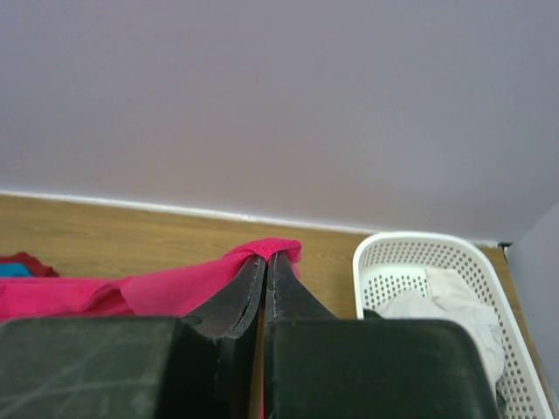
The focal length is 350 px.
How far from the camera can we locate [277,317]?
3.02 inches

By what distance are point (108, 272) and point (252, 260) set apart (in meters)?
0.602

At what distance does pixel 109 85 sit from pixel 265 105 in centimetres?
22.8

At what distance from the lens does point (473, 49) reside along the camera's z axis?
0.405 m

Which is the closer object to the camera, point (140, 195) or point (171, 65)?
point (171, 65)

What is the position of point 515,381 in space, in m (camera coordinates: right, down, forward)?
(0.335, 0.241, 0.487)

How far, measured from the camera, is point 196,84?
483 mm

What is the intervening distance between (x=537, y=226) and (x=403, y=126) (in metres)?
0.366

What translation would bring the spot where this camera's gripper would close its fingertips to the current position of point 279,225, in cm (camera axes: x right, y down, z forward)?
(0.1, 0.9, 56.2)

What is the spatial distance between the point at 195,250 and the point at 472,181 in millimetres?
516

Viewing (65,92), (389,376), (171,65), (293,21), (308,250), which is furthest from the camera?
(308,250)

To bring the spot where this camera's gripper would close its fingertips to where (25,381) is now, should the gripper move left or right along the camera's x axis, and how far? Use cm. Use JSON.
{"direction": "left", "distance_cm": 1.8}

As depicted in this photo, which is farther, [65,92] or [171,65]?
[65,92]

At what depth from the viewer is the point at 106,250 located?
662mm

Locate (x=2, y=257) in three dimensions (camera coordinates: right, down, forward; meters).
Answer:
(-0.522, 0.085, 0.639)

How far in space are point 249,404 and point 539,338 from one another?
744 mm

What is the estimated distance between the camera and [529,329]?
641 millimetres

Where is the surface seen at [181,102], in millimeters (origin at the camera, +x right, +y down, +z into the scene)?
(-149, -163, 511)

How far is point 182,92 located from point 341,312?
442mm

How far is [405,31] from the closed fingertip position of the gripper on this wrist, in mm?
369

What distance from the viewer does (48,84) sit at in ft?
1.650

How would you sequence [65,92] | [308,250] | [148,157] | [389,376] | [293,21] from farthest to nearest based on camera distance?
[308,250] → [148,157] → [65,92] → [293,21] → [389,376]

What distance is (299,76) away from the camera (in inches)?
18.10

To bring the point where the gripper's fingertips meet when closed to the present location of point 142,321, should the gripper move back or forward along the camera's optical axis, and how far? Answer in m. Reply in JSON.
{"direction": "back", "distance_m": 0.115}

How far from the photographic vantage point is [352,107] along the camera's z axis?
49.1cm

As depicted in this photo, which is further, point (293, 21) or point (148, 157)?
point (148, 157)

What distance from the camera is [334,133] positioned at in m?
0.532
